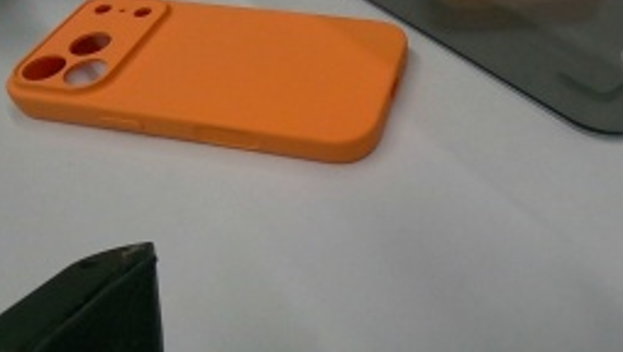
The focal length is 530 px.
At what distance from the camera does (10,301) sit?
166 millimetres

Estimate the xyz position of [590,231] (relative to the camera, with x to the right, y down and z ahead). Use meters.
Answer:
(0.086, 0.017, 0.155)

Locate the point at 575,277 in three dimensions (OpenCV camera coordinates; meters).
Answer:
(0.076, 0.029, 0.144)

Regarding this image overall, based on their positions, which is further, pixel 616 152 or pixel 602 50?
pixel 602 50

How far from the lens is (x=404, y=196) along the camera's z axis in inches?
6.84

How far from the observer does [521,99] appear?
19.9cm

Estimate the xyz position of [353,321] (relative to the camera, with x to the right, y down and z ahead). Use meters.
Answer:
(0.012, 0.041, 0.145)

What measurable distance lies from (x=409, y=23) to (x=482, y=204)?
108mm

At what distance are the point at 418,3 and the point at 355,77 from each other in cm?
7.4

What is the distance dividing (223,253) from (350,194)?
0.148 ft

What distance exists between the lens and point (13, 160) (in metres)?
0.213

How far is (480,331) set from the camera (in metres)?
0.138

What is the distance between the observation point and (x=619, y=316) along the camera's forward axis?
0.134 m

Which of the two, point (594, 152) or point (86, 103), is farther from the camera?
point (86, 103)

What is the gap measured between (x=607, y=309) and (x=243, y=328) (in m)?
0.101

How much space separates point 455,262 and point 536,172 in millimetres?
47

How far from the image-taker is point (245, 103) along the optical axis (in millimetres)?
199

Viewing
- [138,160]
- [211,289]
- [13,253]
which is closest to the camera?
[211,289]

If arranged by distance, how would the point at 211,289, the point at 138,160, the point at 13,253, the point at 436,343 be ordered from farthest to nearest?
the point at 138,160, the point at 13,253, the point at 211,289, the point at 436,343

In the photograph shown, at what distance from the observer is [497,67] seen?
0.212 meters

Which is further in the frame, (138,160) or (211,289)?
(138,160)

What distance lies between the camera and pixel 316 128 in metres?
0.186

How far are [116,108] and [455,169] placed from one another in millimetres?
126
